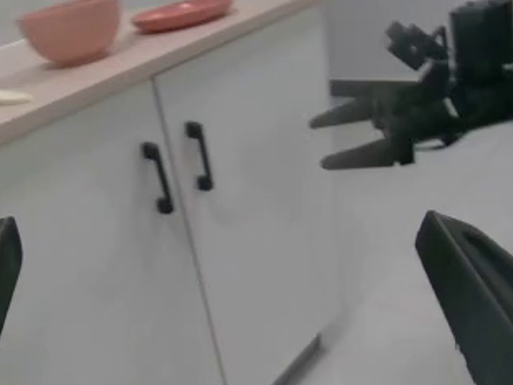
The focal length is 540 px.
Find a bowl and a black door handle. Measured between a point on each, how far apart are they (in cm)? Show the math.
Bowl: at (71, 28), depth ~ 71.2 cm
Black door handle: at (192, 128), depth ~ 74.9 cm
Difference in the image plane ~ 20.1 cm
Depth difference = 74.9 - 71.2 = 3.7 cm
Total distance = sqrt(difference in the image plane**2 + depth difference**2) = sqrt(20.1**2 + 3.7**2) = 20.4 cm
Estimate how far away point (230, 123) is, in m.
0.844
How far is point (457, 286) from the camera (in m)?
0.103
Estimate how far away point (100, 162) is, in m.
0.677
